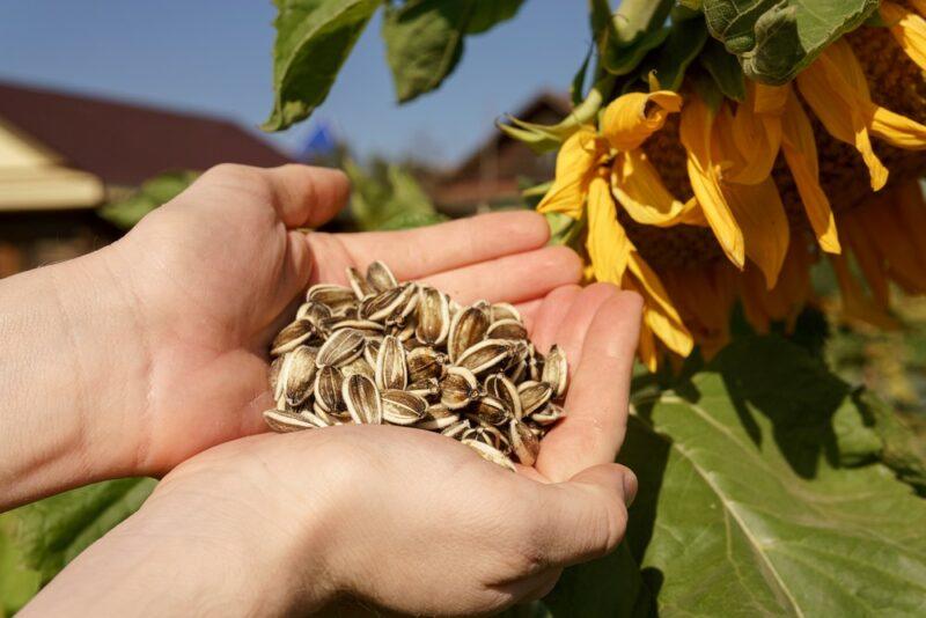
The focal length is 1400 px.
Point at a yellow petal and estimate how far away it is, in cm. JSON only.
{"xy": [708, 178], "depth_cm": 54.9}
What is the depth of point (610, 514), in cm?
50.0
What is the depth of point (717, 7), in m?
0.477
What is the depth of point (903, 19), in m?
0.537
